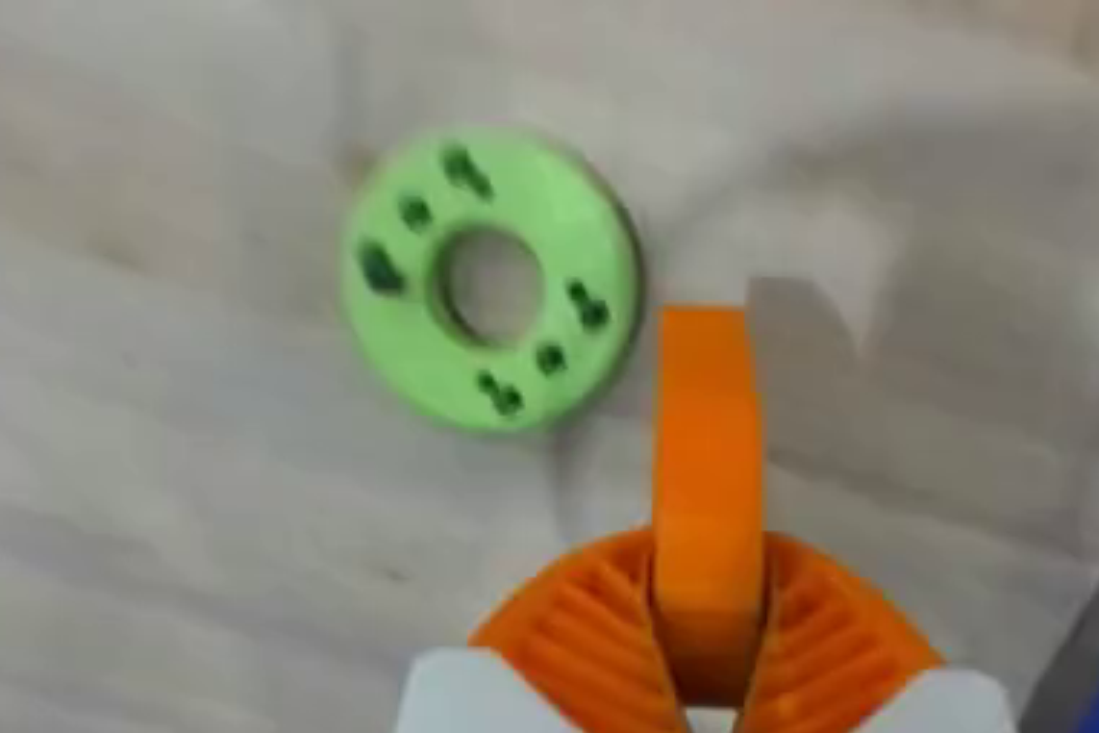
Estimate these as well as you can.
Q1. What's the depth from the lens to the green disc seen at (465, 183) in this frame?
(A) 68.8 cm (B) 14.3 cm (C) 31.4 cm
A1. (C) 31.4 cm

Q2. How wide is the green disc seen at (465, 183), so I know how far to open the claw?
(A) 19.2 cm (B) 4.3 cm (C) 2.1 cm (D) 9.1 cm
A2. (D) 9.1 cm

